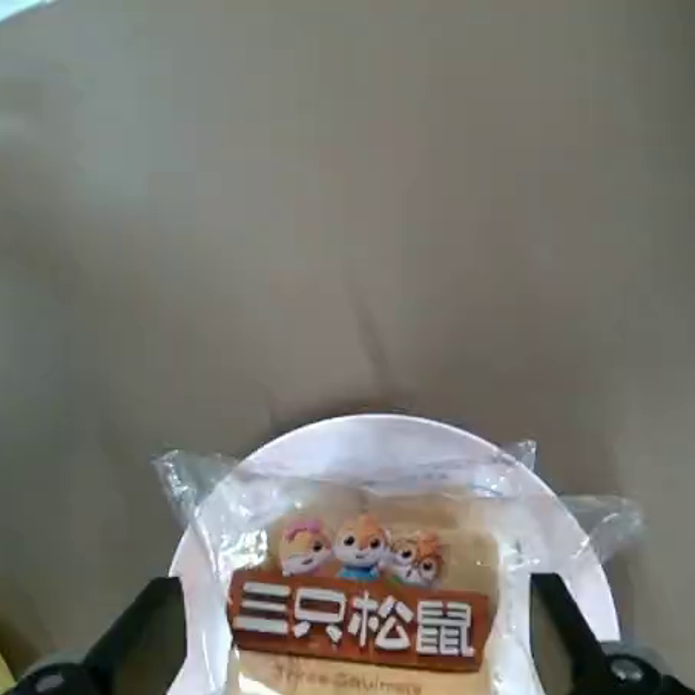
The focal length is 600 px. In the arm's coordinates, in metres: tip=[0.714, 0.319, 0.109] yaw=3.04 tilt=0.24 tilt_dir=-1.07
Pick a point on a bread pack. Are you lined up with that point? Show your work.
Bread pack: at (361, 614)
Where the gripper would land: (370, 567)
Gap right in the image ~ -0.001 m
Gap up in the image ~ -0.012 m
Image right, in the arm's axes = (cos(yaw), sin(yaw)) = (cos(3.04), sin(3.04)) = (-0.995, 0.101)
Image up, in the arm's axes = (-sin(yaw), cos(yaw)) = (-0.101, -0.995)
Move = gap right * image right + gap up * image up = -0.001 * (-0.995, 0.101) + (-0.012) * (-0.101, -0.995) = (0.002, 0.012) m
Goal = tip + move = (0.714, 0.319) + (0.002, 0.012) = (0.716, 0.331) m
Length of the move = sqrt(0.002**2 + 0.012**2) = 0.012 m
Lined up (within 0.02 m)? 0.012 < 0.02, so yes
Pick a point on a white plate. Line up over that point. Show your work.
White plate: at (361, 438)
Where the gripper would land: (370, 567)
Gap right in the image ~ -0.017 m
Gap up in the image ~ 0.033 m
Image right, in the arm's axes = (cos(yaw), sin(yaw)) = (cos(3.04), sin(3.04)) = (-0.995, 0.101)
Image up, in the arm's axes = (-sin(yaw), cos(yaw)) = (-0.101, -0.995)
Move = gap right * image right + gap up * image up = -0.017 * (-0.995, 0.101) + 0.033 * (-0.101, -0.995) = (0.014, -0.035) m
Goal = tip + move = (0.714, 0.319) + (0.014, -0.035) = (0.728, 0.284) m
Length of the move = sqrt(0.014**2 + (-0.035)**2) = 0.038 m
Lined up before the move (within 0.02 m)? 0.038 >= 0.02, so no
